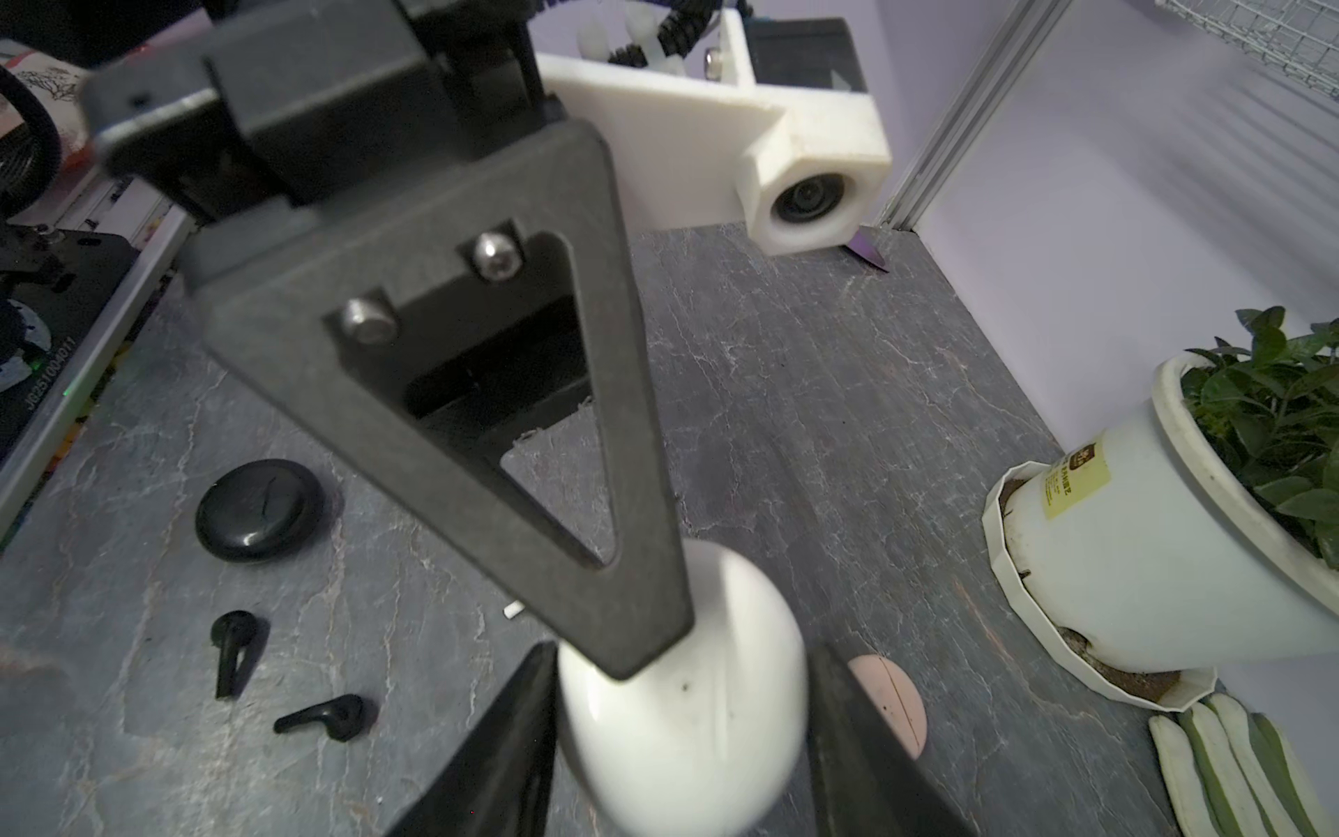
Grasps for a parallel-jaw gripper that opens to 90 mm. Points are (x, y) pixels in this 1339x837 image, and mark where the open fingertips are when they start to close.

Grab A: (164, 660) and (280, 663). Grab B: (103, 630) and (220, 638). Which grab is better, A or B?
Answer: A

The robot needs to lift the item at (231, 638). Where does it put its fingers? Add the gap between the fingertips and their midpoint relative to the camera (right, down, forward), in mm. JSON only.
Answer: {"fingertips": [[162, 618], [303, 672]], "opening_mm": 65, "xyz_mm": [-197, 101, 208]}

